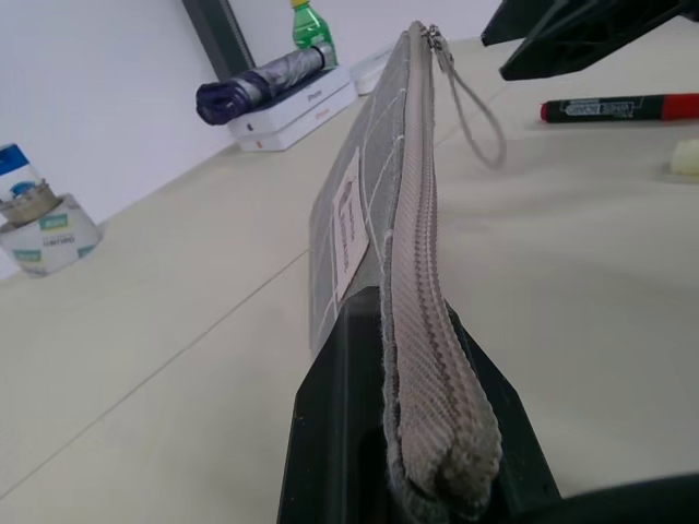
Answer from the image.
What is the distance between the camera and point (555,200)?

10.8 in

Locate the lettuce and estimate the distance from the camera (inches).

not in the image

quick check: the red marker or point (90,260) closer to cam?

the red marker

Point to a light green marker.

no light green marker in view

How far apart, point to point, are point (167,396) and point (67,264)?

12.9 in

